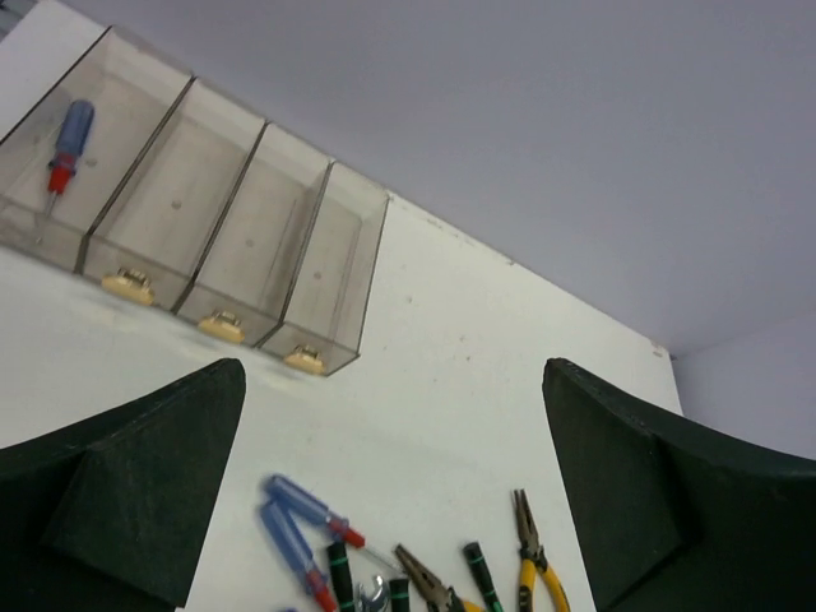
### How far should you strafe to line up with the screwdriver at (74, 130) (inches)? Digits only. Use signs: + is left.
+11.5

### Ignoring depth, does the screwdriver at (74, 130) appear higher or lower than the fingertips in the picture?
higher

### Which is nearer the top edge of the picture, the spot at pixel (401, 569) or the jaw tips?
the jaw tips

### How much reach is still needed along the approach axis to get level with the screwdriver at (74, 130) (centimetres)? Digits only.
31.7

